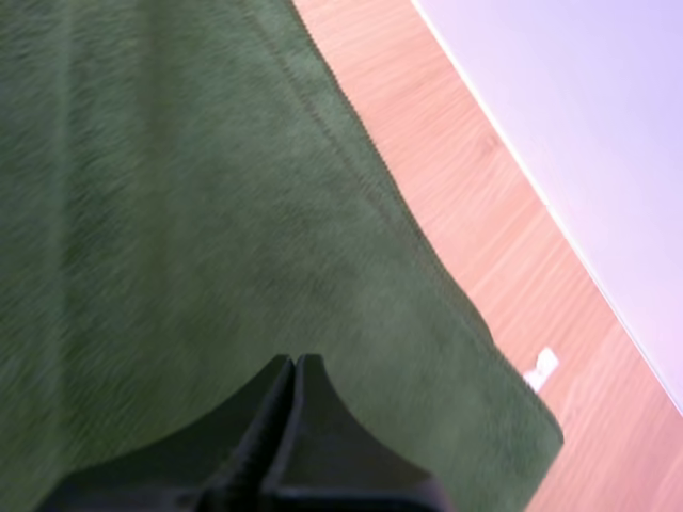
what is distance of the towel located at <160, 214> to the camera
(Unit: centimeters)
15.5
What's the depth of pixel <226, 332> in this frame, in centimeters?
15.1
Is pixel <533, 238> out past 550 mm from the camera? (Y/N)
N
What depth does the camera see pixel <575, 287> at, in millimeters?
237
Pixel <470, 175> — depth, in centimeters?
22.3
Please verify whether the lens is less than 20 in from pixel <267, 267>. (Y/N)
Y
